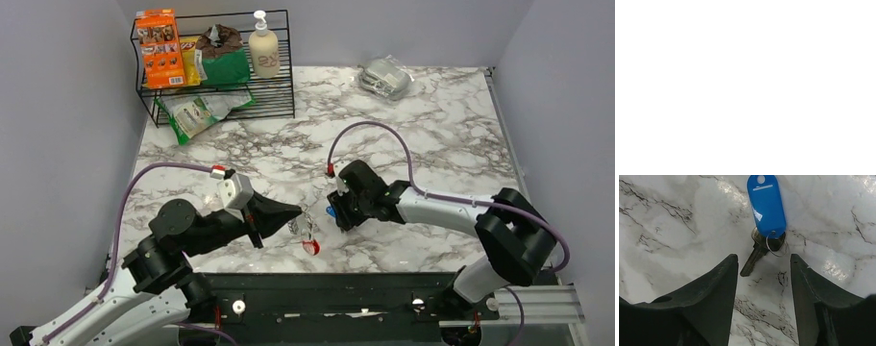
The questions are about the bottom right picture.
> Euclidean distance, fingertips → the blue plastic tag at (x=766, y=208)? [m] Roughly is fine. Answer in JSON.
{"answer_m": 0.04}
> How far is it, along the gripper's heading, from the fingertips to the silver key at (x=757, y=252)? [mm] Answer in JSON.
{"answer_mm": 12}
